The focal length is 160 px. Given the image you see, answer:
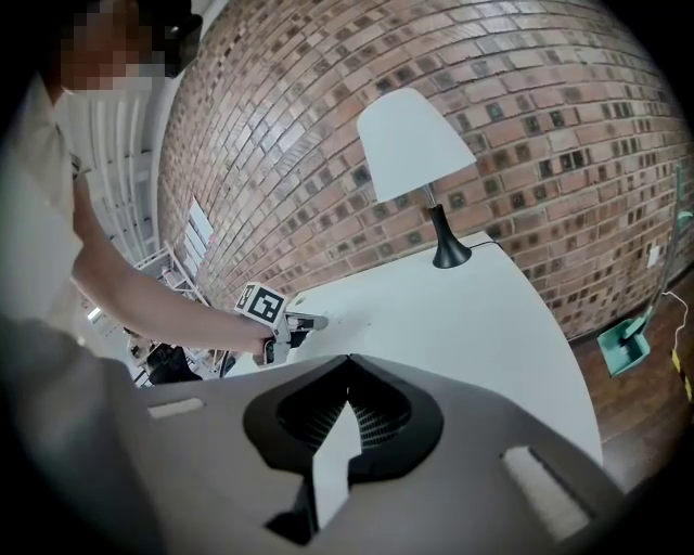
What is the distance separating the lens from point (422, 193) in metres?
0.404

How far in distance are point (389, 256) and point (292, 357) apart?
42.6 centimetres

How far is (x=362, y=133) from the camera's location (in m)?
0.256

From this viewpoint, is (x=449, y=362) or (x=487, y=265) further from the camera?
(x=487, y=265)

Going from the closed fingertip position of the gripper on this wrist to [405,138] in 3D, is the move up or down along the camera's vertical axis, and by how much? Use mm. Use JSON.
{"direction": "up", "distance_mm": 273}

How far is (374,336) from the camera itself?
294mm

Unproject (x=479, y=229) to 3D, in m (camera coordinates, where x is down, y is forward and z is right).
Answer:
(-0.131, 0.385, 0.379)

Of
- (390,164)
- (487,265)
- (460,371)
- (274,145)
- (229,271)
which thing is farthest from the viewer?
(229,271)

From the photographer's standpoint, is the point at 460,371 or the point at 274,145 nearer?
the point at 460,371

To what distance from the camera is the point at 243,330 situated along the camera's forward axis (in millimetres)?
255

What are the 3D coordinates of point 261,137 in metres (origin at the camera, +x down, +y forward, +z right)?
(-0.517, 0.461, -0.323)

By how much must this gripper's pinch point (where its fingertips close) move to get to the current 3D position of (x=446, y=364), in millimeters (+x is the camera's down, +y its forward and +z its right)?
(63, 70, 134)

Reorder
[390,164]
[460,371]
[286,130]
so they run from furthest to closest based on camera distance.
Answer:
1. [286,130]
2. [390,164]
3. [460,371]

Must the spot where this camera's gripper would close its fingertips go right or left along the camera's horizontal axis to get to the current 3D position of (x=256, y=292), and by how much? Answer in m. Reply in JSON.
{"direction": "left", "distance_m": 0.159}

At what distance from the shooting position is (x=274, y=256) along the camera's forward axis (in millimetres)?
764

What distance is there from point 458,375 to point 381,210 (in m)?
0.451

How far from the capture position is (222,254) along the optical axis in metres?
0.972

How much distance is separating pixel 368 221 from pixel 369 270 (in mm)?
177

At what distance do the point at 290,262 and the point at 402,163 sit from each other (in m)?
0.648

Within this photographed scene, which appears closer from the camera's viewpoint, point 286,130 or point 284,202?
point 286,130

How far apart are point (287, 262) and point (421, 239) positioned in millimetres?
588

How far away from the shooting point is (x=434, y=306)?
0.900 ft

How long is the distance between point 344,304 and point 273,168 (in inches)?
21.91

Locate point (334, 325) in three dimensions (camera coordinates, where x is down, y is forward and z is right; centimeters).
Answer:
(12.9, 40.0, -3.4)

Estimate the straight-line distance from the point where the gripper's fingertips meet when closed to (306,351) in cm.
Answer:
30.3

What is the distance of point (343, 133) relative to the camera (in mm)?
387

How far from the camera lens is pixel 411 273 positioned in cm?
41.3
